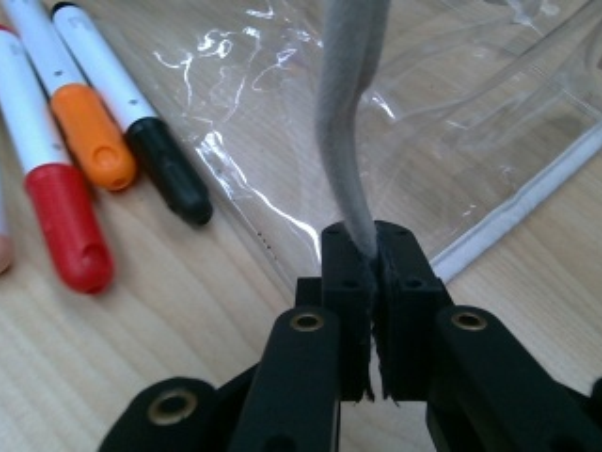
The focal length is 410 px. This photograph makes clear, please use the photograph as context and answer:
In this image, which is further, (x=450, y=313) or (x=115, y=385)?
(x=115, y=385)

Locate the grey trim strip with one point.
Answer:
[350,113]

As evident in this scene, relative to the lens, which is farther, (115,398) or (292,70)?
(292,70)

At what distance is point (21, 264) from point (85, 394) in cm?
5.1

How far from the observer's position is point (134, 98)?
16.8 centimetres

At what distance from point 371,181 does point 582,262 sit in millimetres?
93

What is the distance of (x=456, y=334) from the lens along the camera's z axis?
0.065 metres

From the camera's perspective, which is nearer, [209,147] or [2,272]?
[2,272]

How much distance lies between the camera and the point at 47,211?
141mm

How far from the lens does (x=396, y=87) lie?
209 mm

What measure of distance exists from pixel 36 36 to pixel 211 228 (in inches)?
4.71

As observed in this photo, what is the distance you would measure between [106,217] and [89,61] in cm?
7.3

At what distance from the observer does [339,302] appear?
2.95 inches

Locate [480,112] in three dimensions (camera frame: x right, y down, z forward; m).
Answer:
(0.093, -0.059, 0.205)

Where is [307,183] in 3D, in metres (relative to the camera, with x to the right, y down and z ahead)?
(0.003, -0.018, 0.170)

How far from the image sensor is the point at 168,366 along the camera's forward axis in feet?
0.420

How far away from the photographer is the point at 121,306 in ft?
0.451

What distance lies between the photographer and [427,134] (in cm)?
19.3
